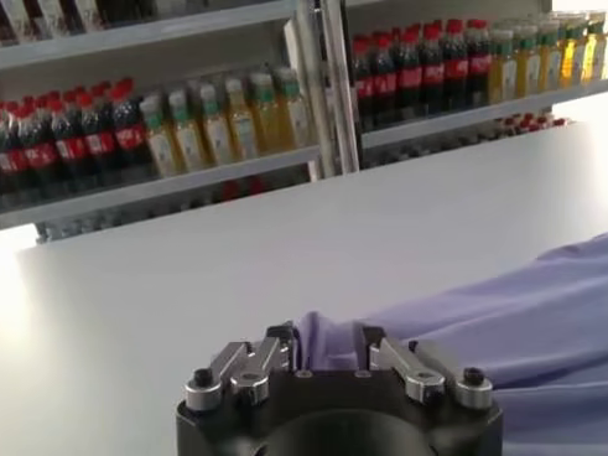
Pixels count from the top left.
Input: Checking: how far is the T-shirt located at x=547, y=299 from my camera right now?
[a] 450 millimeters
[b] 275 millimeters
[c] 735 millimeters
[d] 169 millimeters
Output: b
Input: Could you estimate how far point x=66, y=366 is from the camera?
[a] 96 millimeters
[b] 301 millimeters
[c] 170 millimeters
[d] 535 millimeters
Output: b
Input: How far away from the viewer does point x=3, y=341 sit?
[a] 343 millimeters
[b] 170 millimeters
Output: a
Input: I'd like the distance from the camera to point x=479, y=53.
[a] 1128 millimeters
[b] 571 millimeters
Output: a
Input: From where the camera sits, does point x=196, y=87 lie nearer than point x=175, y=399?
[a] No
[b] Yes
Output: a
